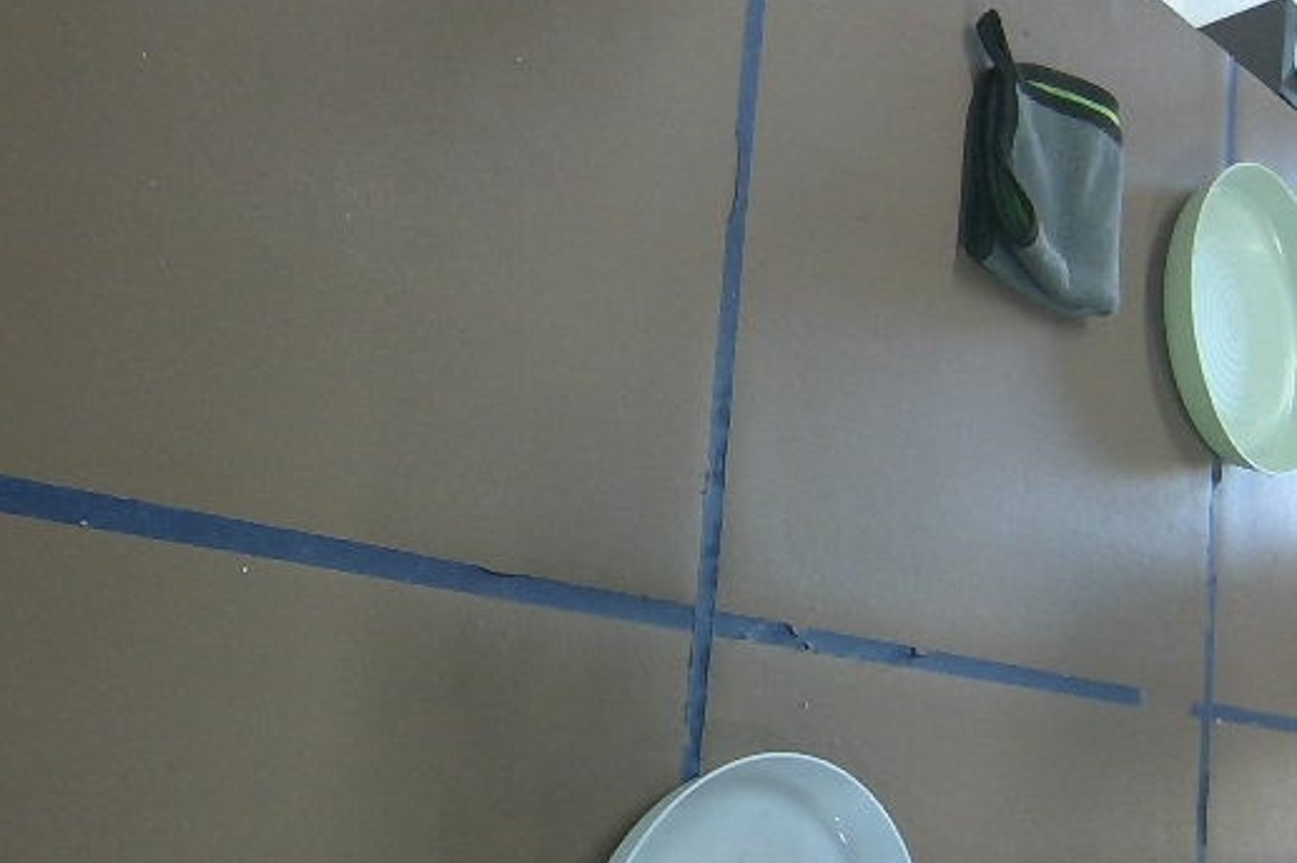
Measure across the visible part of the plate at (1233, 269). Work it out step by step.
Physical span ~ 17.5 cm
Opposite edges: (1230, 169), (1230, 460)
Span in the image = 460 - 169 = 291 px
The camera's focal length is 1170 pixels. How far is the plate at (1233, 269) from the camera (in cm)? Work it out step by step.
Distance = focal length * physical span / span in the image = 1170 * 17.5 / 291 = 70.4 cm
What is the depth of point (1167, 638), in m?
0.649
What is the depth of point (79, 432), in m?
0.322
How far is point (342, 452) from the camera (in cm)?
36.7
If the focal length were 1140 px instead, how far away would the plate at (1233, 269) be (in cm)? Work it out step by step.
Distance = focal length * physical span / span in the image = 1140 * 17.5 / 291 = 68.6 cm
